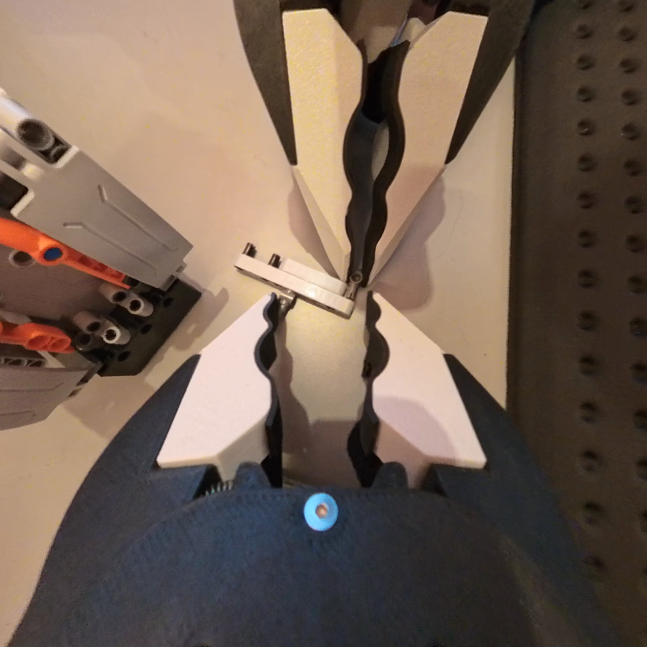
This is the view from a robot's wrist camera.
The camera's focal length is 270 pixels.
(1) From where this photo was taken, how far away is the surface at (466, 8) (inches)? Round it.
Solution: 3 inches
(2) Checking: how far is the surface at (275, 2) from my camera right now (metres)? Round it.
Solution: 0.08 metres
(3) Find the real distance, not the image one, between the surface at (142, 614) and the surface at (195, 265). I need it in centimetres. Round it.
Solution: 15 centimetres
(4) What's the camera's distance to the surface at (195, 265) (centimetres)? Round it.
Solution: 16 centimetres
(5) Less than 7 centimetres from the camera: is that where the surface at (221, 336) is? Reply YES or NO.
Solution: NO
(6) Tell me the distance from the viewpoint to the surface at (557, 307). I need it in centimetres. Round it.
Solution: 14 centimetres
